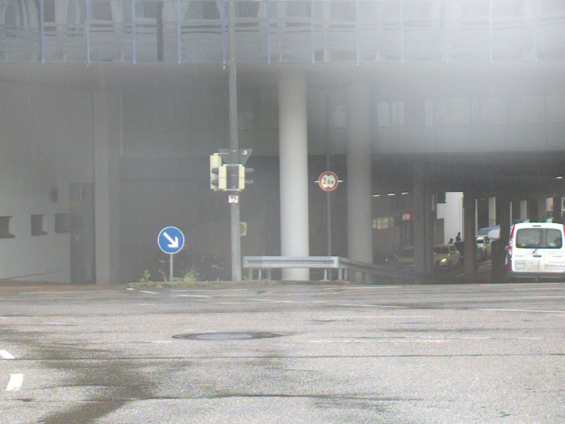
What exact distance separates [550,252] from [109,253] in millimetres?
18520

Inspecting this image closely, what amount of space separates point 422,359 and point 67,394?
13.7ft

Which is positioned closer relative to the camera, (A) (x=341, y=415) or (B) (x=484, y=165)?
(A) (x=341, y=415)

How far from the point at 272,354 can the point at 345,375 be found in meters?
2.64

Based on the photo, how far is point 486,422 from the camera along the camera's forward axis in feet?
37.7

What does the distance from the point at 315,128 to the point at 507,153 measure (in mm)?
18309

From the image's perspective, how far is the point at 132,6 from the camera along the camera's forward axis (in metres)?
45.8

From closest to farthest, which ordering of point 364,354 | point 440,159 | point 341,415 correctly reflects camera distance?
1. point 341,415
2. point 364,354
3. point 440,159

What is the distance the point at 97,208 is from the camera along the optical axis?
194 feet

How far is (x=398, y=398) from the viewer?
12989 mm

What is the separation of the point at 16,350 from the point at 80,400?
5.04 metres

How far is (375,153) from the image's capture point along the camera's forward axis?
57.5m

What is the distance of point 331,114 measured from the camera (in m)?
58.7

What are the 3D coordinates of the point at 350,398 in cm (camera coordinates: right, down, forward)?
(50, 136, 1303)

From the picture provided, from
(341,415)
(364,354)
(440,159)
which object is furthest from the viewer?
(440,159)

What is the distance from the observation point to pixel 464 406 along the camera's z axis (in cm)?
1258

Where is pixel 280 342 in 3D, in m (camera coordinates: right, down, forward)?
(-0.02, 1.38, 18.79)

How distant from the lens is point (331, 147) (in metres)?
58.8

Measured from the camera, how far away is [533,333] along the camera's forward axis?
19.6 m

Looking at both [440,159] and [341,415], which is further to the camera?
[440,159]

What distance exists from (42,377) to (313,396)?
9.07ft

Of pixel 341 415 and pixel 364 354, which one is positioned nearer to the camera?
pixel 341 415

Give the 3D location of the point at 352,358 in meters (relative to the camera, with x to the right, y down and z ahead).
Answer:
(0.66, 1.37, 16.63)
